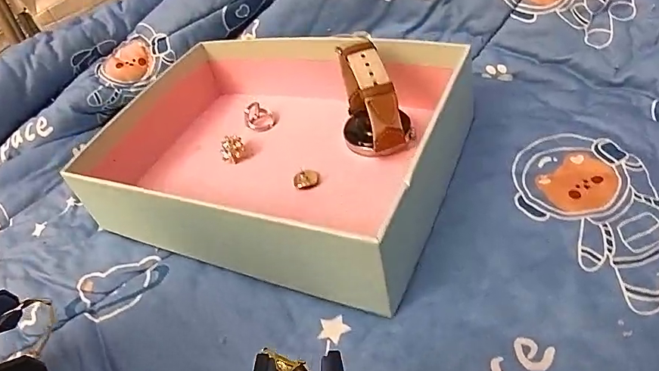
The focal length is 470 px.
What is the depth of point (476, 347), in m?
0.17
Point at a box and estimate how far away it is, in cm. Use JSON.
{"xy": [349, 239], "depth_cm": 16.0}
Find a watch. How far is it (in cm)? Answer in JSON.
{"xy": [378, 126], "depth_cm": 23.8}
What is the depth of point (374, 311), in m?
0.19
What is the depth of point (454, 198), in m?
0.22
